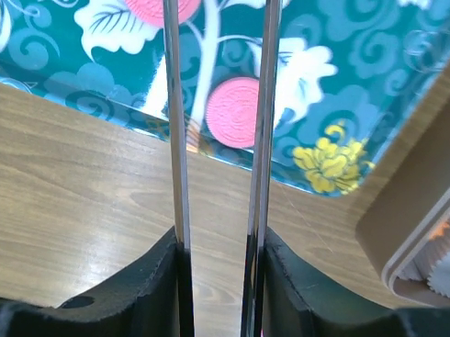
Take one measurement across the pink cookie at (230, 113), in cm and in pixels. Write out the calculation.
Real span ≈ 4.1 cm
Edges: (229, 146), (233, 78)
Span in pixels = √((233 − 229)² + (146 − 78)²) = 68 px
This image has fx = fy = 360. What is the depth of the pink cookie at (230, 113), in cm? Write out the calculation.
Distance = focal length × real span / span in pixels = 360 × 4.1 / 68 = 21.7 cm
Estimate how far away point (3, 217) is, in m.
0.264
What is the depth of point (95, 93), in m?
0.215
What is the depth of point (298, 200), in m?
0.271
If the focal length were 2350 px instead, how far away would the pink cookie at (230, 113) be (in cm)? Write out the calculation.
Distance = focal length × real span / span in pixels = 2350 × 4.1 / 68 = 141.7 cm
